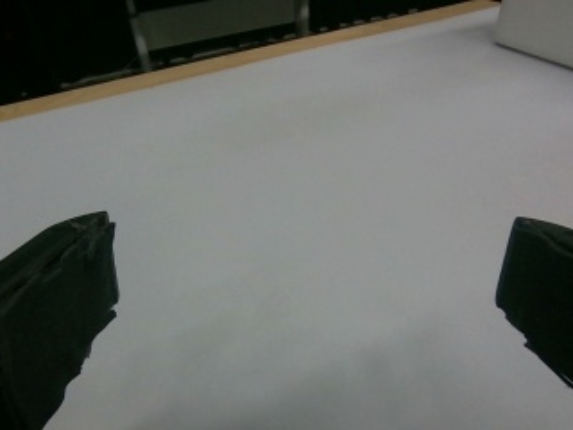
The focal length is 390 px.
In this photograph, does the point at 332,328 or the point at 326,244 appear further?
the point at 326,244

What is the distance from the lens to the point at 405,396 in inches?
6.36

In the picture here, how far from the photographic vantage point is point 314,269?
213mm

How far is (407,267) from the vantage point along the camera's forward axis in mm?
212

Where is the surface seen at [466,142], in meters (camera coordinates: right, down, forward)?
(0.138, -0.056, 0.303)

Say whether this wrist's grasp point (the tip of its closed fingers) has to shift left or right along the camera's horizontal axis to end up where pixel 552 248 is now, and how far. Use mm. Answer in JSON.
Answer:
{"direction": "right", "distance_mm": 46}

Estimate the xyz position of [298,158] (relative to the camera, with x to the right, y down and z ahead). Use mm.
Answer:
(8, -42, 293)

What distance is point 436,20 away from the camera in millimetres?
565

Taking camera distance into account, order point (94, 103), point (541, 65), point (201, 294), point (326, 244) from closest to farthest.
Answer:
point (201, 294)
point (326, 244)
point (94, 103)
point (541, 65)

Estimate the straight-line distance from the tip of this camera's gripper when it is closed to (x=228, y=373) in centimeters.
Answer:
8.9

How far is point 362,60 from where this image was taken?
437 mm

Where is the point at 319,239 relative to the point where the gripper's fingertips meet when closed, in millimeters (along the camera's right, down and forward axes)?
(14, 7, 116)

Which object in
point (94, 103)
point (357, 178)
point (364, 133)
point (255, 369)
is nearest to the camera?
point (255, 369)

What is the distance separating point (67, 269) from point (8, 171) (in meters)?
0.286

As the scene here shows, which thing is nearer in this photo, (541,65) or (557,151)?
(557,151)

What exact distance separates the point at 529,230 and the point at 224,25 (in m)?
1.843

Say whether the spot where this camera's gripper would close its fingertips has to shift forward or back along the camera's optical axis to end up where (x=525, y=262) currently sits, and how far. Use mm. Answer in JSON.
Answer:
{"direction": "back", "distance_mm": 31}

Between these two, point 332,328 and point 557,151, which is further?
point 557,151

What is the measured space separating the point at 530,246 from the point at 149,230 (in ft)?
0.681

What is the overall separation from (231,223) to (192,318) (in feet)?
0.229

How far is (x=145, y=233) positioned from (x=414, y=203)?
0.558 ft

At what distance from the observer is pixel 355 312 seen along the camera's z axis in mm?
192

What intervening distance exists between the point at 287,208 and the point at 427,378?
127 millimetres

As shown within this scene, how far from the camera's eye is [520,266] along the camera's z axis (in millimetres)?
84

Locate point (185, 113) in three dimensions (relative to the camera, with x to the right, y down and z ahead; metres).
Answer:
(-0.093, -0.093, 0.353)

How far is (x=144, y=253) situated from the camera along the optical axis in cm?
22.4

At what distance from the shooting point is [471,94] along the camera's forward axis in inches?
14.36
